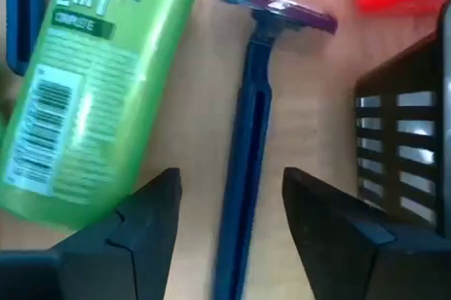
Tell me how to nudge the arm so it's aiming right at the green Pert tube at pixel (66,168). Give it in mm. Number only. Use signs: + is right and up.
-42, +23
